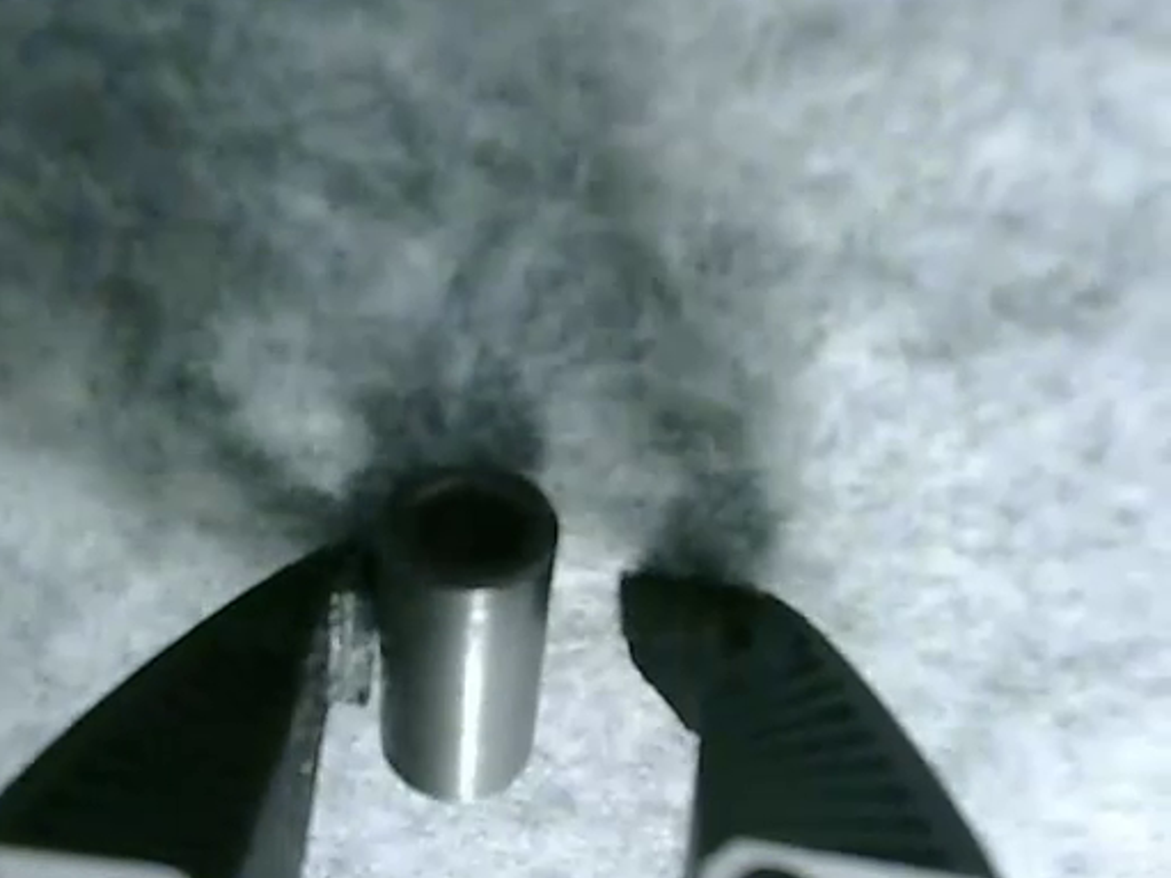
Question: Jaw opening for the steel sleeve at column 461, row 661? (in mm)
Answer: 17 mm

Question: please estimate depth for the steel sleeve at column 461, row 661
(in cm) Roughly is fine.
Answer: 10 cm

